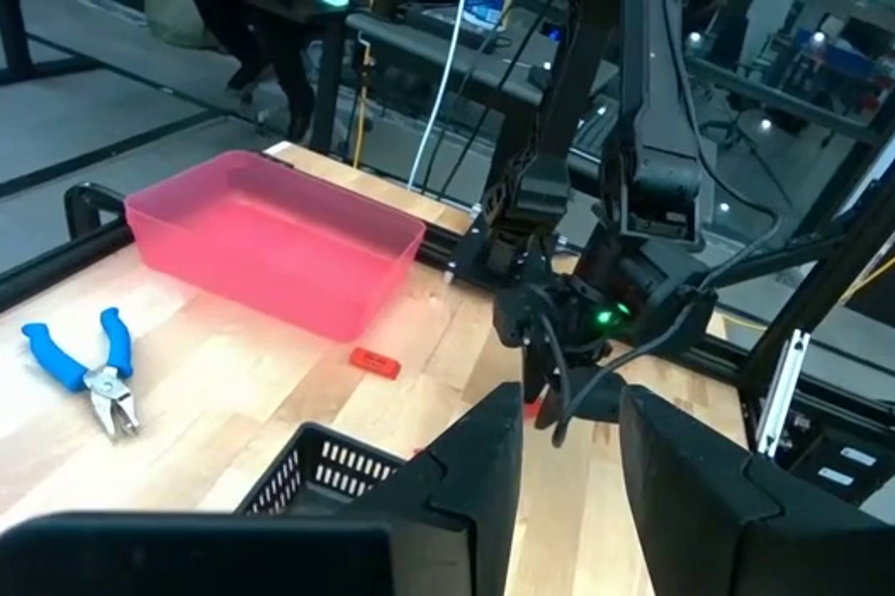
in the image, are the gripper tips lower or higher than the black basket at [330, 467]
Higher
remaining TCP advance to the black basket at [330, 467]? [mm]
260 millimetres
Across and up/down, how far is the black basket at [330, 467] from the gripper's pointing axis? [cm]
Left: 15.6 centimetres, then down: 20.3 centimetres
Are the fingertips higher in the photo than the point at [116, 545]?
Yes
